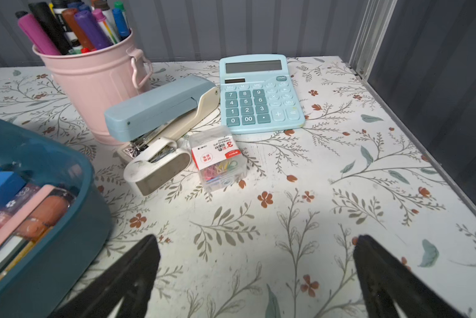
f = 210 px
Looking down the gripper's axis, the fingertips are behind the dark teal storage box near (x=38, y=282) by 0.5 inches.
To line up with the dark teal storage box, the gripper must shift left.
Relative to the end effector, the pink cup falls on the left.
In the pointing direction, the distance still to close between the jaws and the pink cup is 6.2 inches.
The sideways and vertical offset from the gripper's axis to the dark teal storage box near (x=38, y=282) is 5.6 inches left and 2.1 inches down.
